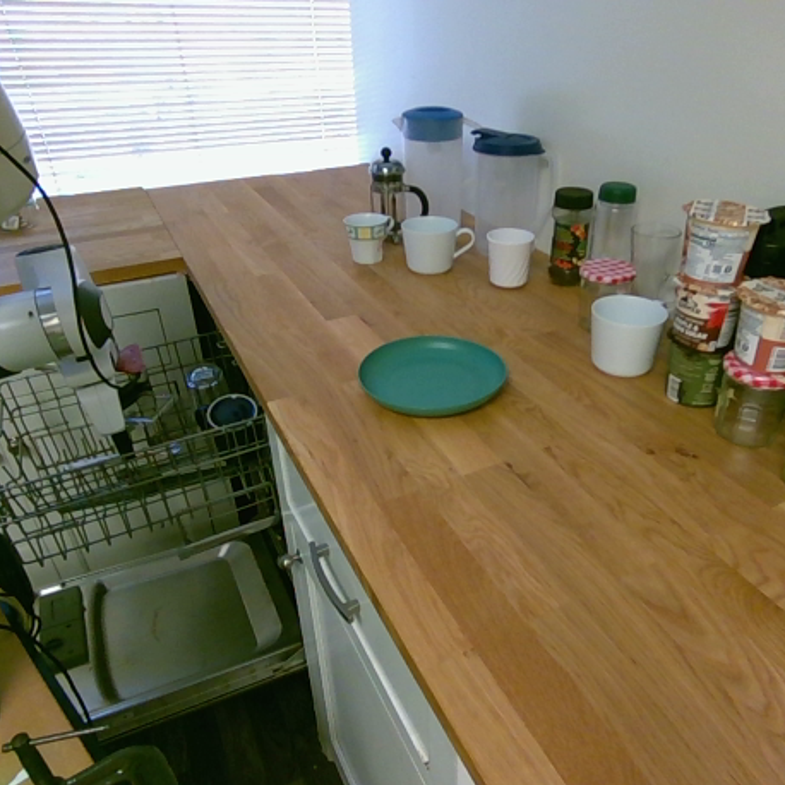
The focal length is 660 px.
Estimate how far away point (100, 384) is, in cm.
93.1
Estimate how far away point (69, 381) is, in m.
0.910
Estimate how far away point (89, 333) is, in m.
0.849
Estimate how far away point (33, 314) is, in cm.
81.8
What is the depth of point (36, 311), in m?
0.820
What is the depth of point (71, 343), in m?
0.846
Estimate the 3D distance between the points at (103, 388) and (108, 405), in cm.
2.5
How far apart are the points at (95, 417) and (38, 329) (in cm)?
15.9
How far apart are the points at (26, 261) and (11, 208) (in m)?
0.196
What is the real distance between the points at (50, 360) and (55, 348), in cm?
2.6
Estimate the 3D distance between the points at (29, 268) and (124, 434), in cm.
29.3
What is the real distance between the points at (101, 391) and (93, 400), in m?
0.016
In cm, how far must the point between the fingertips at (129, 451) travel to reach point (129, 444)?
2.4
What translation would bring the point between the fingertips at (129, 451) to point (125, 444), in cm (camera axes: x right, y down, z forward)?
0.5, -1.2, -2.2
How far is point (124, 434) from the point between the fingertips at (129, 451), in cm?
4.6
